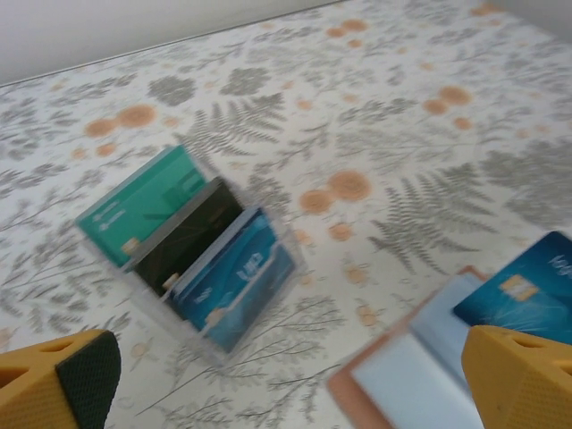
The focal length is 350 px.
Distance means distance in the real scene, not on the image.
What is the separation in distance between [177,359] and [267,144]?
0.23m

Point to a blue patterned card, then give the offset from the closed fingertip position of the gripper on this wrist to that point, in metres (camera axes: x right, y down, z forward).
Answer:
[234,279], offset (-0.035, 0.010, 0.152)

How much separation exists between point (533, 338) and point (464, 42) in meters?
0.57

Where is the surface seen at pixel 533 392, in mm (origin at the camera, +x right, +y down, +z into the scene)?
(49, 35, 68)

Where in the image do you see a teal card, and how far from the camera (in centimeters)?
(143, 206), 24.3 centimeters

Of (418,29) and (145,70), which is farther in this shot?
(418,29)

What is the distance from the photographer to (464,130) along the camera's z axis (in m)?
0.40

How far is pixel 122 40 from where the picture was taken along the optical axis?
0.51 meters

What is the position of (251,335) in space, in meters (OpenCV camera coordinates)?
(-0.023, 0.089, 0.259)

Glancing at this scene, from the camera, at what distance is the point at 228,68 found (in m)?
0.46

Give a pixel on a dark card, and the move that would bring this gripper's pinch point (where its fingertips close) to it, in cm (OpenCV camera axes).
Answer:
[183, 241], offset (-6.9, -1.6, 14.7)

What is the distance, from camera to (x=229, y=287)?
0.24m

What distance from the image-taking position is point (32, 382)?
0.07 meters

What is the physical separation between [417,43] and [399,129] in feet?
0.68

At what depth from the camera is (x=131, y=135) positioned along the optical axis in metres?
0.38

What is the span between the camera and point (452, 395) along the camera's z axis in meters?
0.23

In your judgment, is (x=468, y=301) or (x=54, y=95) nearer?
(x=468, y=301)

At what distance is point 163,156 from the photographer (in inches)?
10.00

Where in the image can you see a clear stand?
(284, 268)

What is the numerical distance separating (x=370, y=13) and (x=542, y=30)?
27.2cm

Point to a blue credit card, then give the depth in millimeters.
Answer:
(527, 290), 137 millimeters

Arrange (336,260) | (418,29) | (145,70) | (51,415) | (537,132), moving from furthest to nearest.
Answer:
1. (418,29)
2. (145,70)
3. (537,132)
4. (336,260)
5. (51,415)
